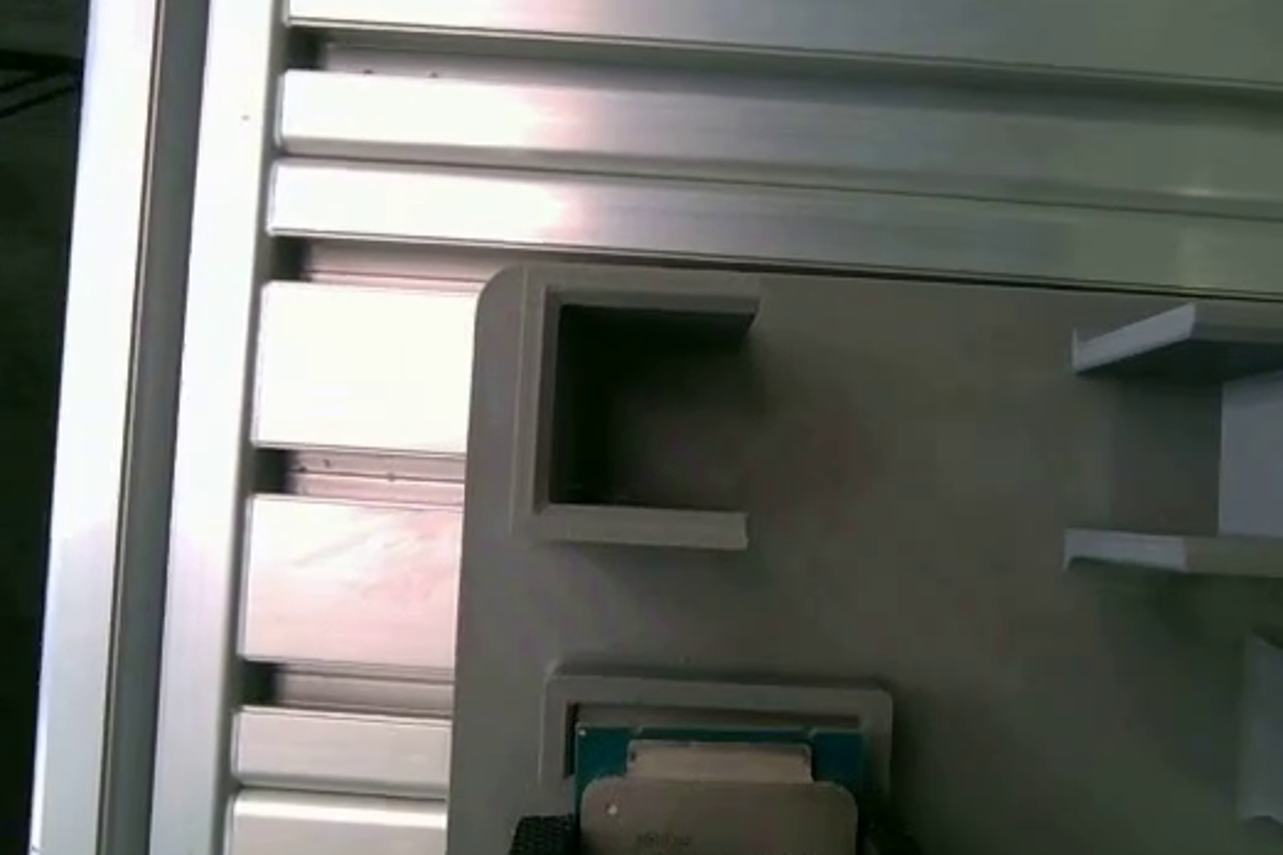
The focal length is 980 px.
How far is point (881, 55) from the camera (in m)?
0.182
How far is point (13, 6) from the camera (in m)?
1.038
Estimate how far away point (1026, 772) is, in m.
0.173
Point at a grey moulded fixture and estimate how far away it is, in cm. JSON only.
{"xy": [1281, 421], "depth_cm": 15.8}
